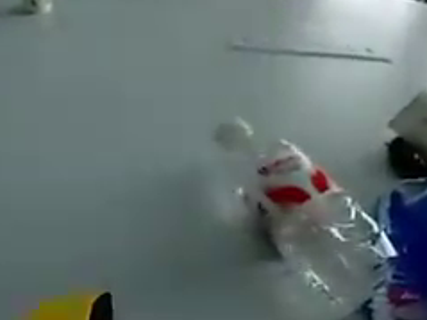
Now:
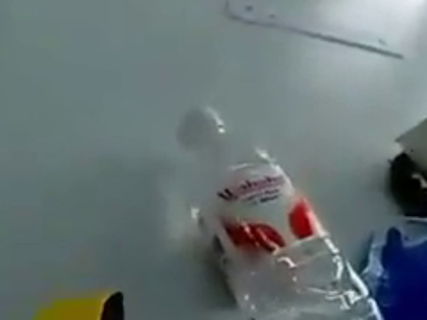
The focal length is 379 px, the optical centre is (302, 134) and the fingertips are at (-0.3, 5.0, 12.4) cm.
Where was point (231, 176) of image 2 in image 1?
[264, 158]
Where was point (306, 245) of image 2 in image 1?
[327, 197]
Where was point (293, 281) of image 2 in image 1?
[323, 230]
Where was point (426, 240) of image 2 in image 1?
[422, 196]
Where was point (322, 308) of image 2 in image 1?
[346, 245]
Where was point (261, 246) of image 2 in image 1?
[293, 200]
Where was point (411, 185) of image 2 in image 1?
[408, 160]
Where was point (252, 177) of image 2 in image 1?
[280, 157]
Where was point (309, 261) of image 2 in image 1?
[331, 210]
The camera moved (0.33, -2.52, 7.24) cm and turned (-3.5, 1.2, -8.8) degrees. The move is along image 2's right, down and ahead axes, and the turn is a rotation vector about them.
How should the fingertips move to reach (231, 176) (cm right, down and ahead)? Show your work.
In image 1: (264, 158)
Lens distortion: small
With the camera's turn undone = (264, 158) rotated by (3.5, -1.2, 8.8) degrees = (255, 128)
Parallax in y = 128 − 176 = -48 px
Pixels from centre = 128 − 134 = -6 px
Depth = (focal length × move down − pixels from centre × move ahead) ÷ parallax = (379 × (-2.52) − (-6) × 7.24) ÷ (-48) = (-955.08 − (-43.44)) ÷ (-48) = -911.64 ÷ (-48) = 19.0 cm
Right of the camera = (x − centre x) × depth ÷ focal length = (231 − 302) × 19.0 ÷ 379 = -3.6 cm
Down from the camera = (y − centre y) × depth ÷ focal length = (176 − 134) × 19.0 ÷ 379 = 2.1 cm
From the fingertips = (right, down, depth) − fingertips = (-3.6, 2.1, 19.0) − (-0.3, 5.0, 12.4) = (-3.3, -2.9, 6.6) cm
Between the fingers? no
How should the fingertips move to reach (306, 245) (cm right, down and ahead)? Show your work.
In image 1: (327, 197)
Lens distortion: small
With the camera's turn undone = (327, 197) rotated by (3.5, -1.2, 8.8) degrees = (311, 176)
Parallax in y = 176 − 245 = -69 px
Pixels from centre = 176 − 134 = 42 px
Depth = (focal length × move down − pixels from centre × move ahead) ÷ parallax = (379 × (-2.52) − 42 × 7.24) ÷ (-69) = (-955.08 − 304.08) ÷ (-69) = -1259.16 ÷ (-69) = 18.2 cm
Right of the camera = (x − centre x) × depth ÷ focal length = (306 − 302) × 18.2 ÷ 379 = 0.2 cm
Down from the camera = (y − centre y) × depth ÷ focal length = (245 − 134) × 18.2 ÷ 379 = 5.3 cm
From the fingertips = (right, down, depth) − fingertips = (0.2, 5.3, 18.2) − (-0.3, 5.0, 12.4) = (0.5, 0.3, 5.8) cm
Between the fingers? no
